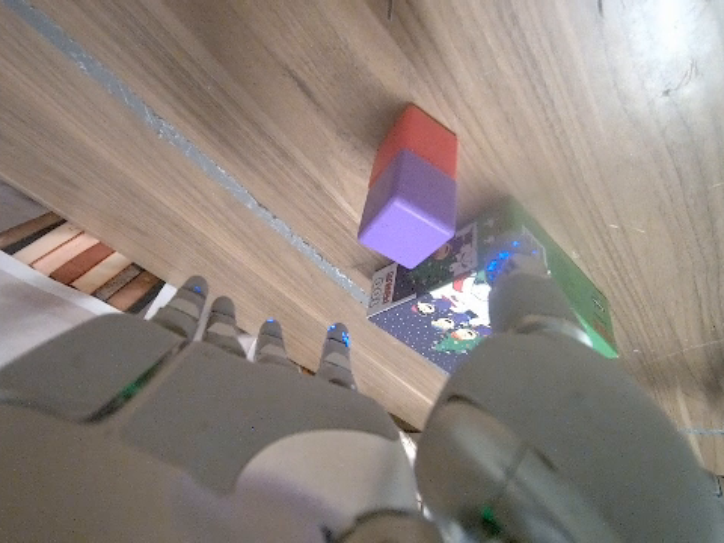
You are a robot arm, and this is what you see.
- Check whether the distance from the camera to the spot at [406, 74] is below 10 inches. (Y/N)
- Y.
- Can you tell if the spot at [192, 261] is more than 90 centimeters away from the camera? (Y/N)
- N.
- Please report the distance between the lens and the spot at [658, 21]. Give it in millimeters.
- 174 millimeters.
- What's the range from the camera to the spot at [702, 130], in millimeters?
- 207 millimeters.
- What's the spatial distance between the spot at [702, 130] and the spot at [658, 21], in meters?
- 0.070 meters.
